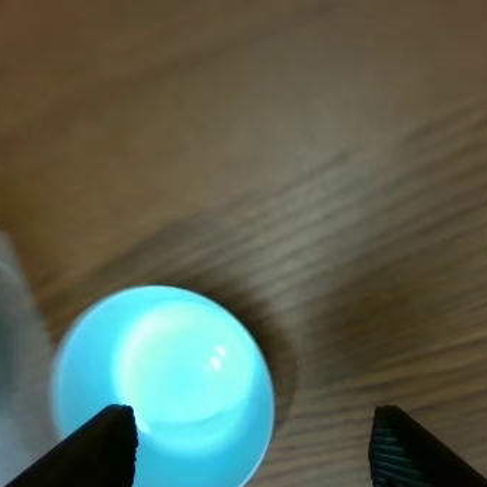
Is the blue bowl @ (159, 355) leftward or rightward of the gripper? Left
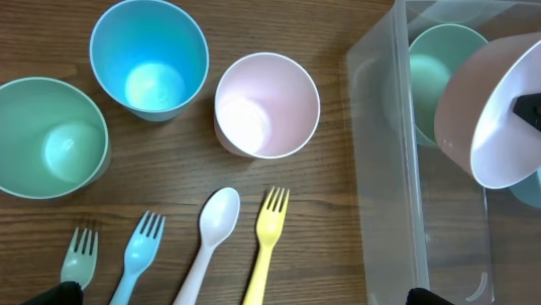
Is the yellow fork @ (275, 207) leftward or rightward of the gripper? Right
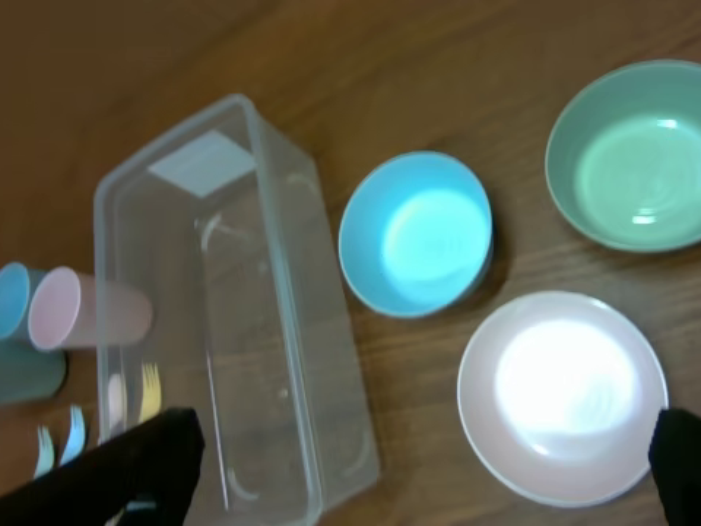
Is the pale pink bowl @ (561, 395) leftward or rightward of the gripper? Right
